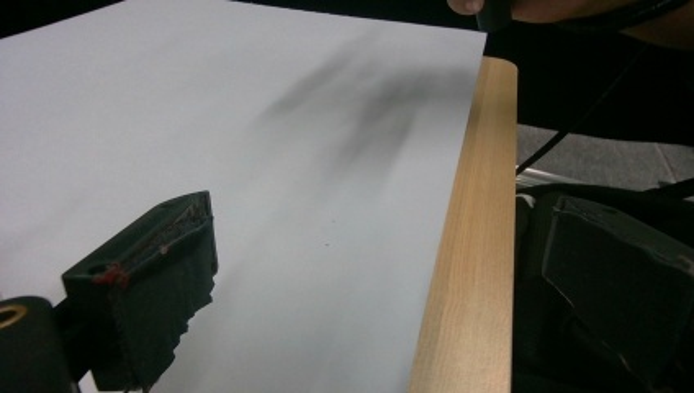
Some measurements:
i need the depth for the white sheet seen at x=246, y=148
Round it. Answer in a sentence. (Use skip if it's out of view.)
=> The camera sees the white sheet seen at x=246, y=148 at a depth of 25 centimetres.
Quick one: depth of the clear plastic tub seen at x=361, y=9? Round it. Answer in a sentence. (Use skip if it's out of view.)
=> skip
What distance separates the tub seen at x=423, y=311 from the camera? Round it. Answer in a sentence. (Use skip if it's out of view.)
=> skip
